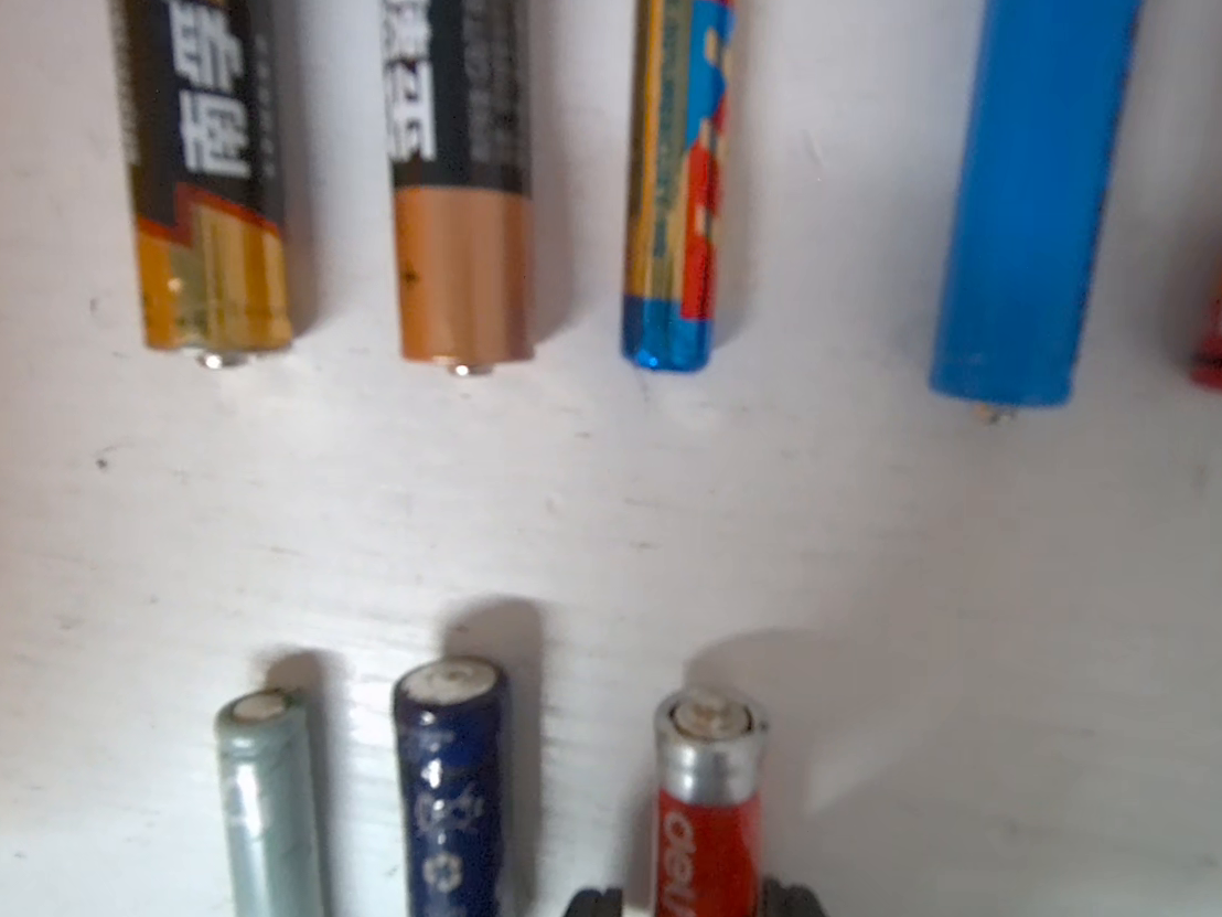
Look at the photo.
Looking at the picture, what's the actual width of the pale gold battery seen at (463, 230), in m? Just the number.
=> 0.013
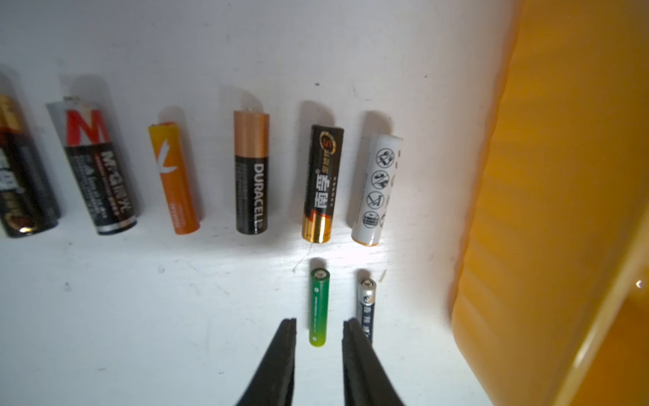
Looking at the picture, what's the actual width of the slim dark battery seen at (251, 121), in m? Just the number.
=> 0.013
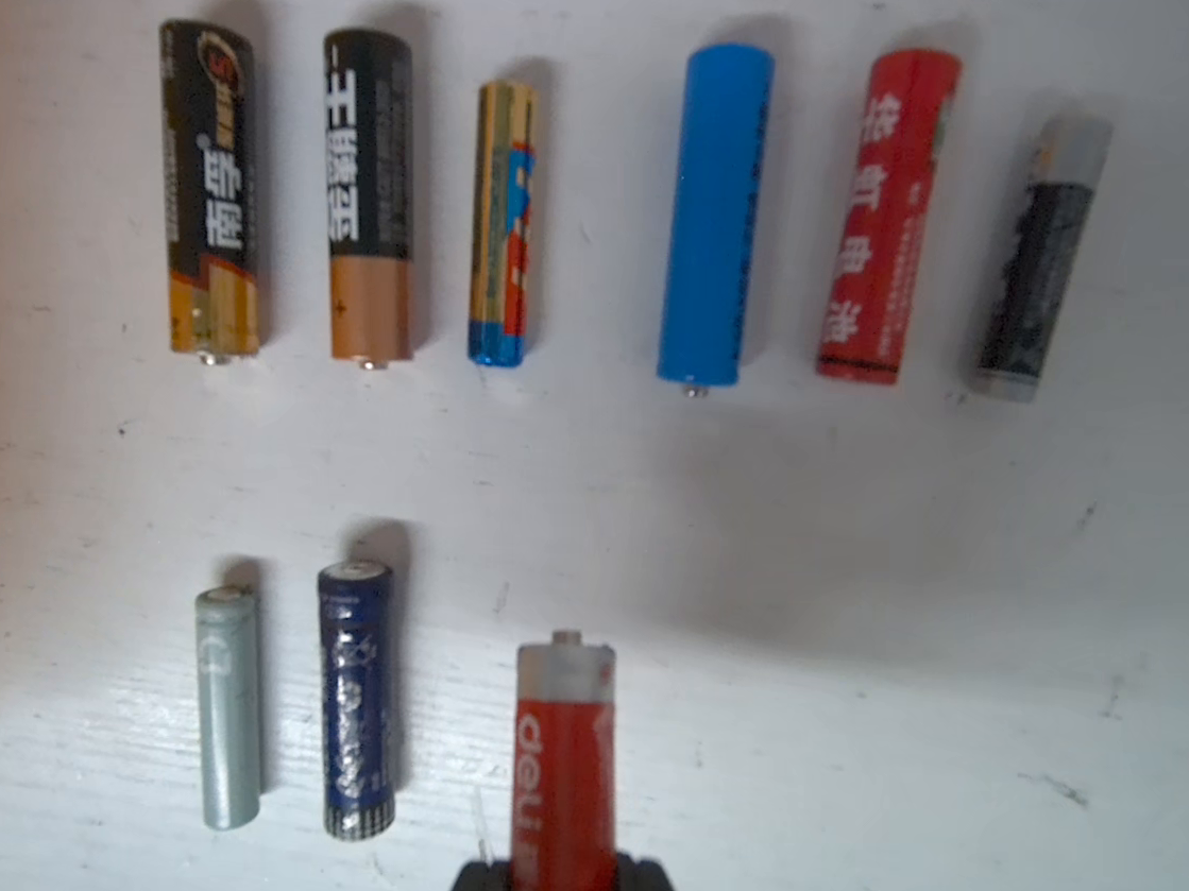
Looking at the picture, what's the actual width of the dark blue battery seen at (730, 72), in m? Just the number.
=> 0.013
